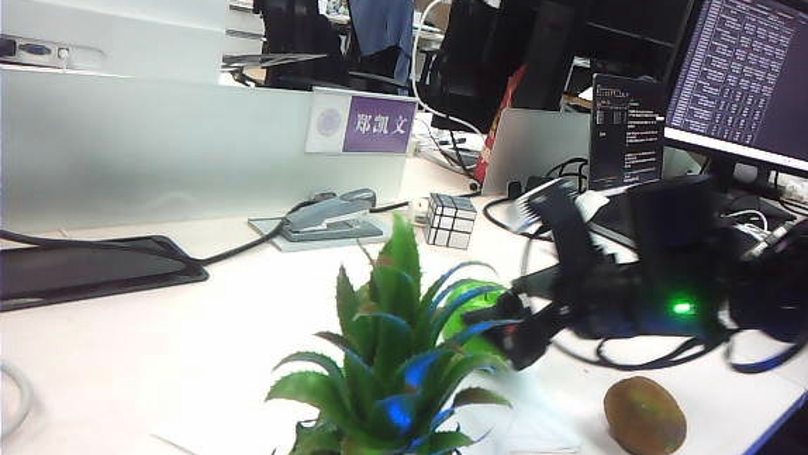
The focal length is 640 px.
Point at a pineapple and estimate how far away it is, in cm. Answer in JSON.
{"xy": [383, 402], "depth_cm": 25.2}
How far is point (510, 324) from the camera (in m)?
0.49
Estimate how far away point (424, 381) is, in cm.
25.8
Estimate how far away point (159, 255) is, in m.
0.65
